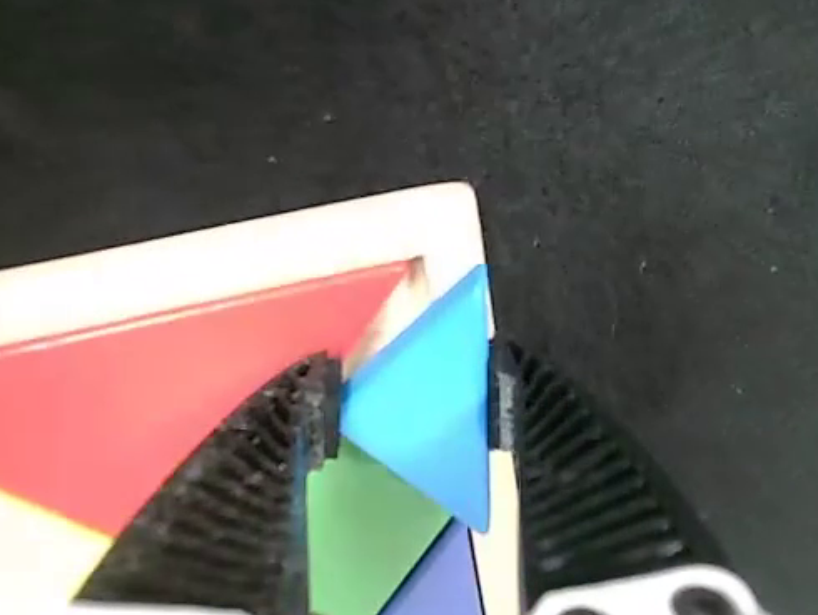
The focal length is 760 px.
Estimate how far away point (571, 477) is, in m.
0.098
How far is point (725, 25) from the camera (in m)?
0.142
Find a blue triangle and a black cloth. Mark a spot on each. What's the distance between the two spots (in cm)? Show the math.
Blue triangle: pixel (428, 398), depth: about 12.7 cm
Black cloth: pixel (735, 77), depth: about 14.6 cm
Difference in the image plane: about 8.2 cm
Depth difference = 14.6 - 12.7 = 1.9 cm
Straight-line distance = sqrt(difference in the image plane^2 + depth difference^2) = sqrt(8.2^2 + 1.9^2) = 8.4 cm
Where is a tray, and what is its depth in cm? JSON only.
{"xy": [184, 258], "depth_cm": 12.8}
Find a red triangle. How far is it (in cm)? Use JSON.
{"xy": [134, 378], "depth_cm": 13.3}
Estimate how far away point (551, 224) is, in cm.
14.7
